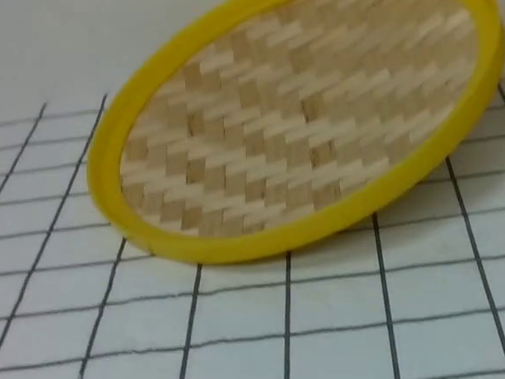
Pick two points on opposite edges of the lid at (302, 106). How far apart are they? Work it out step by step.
Physical span ~ 24.3 cm
Opposite edges: (98, 209), (497, 9)
Span in pixels = sqrt((497 - 98)**2 + (209 - 9)**2) = 446 px
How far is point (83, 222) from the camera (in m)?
0.465
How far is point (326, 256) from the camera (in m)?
0.405
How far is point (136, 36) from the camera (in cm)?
58.5
